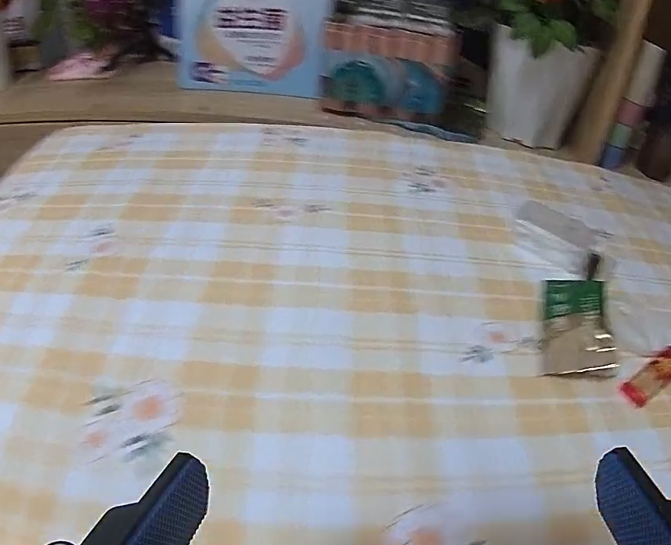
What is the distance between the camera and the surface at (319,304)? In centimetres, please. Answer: 34.6 centimetres
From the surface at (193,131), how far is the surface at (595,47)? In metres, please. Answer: 0.593 metres
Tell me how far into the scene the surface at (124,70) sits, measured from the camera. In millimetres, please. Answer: 933 millimetres
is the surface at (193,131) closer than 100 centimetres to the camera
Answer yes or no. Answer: yes
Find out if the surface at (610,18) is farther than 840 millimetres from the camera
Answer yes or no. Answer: no
